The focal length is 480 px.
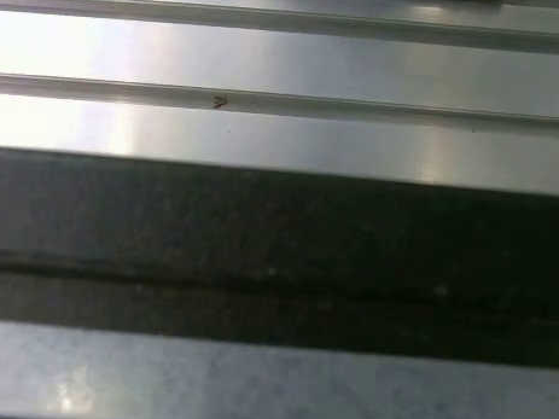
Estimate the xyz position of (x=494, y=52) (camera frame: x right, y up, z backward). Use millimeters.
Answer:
(97, 71, -230)

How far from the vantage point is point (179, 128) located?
8.40 inches

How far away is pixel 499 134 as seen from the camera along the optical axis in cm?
22.5

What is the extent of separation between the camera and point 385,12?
22.9cm

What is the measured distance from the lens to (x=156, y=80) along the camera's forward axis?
0.705 ft

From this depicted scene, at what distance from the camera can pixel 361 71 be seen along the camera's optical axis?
22.4 centimetres

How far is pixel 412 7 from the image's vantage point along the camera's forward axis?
9.08 inches

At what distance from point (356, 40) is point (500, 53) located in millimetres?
66

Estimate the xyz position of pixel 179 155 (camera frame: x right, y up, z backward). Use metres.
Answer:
(-0.045, 0.024, -0.212)

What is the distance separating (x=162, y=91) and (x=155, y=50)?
0.019 meters

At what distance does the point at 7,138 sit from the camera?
20.5 centimetres

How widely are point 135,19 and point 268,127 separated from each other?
0.260 ft

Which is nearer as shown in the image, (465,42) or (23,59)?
(23,59)

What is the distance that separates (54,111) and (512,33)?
0.212 meters

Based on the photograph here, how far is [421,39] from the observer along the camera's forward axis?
0.754 feet
